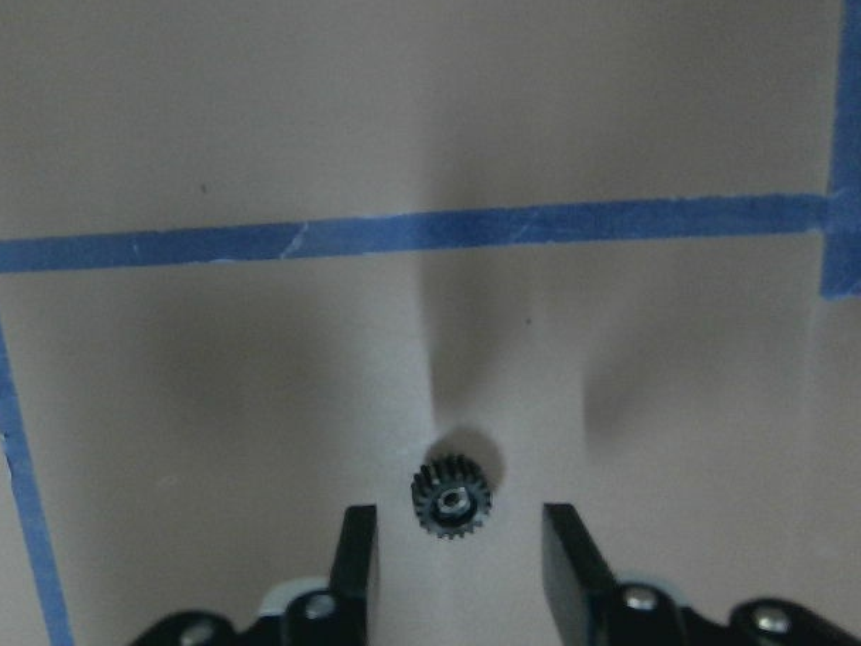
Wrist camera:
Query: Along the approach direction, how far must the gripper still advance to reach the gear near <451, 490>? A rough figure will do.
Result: Around 3 cm forward.
